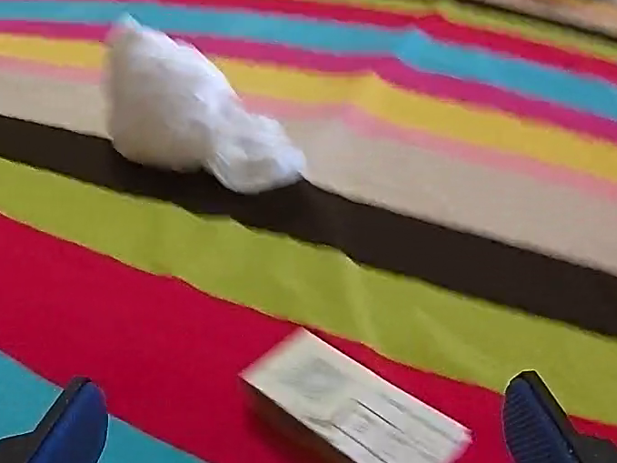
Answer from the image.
Query: If I flick the crumpled white plastic bag located at x=194, y=118 sideways toward whichever left-or-right border of the image is farthest, does it go left or right?
Result: Right
Query: Turn this picture through a full turn: is the crumpled white plastic bag located at x=194, y=118 then on the left or right of it?
Result: Left
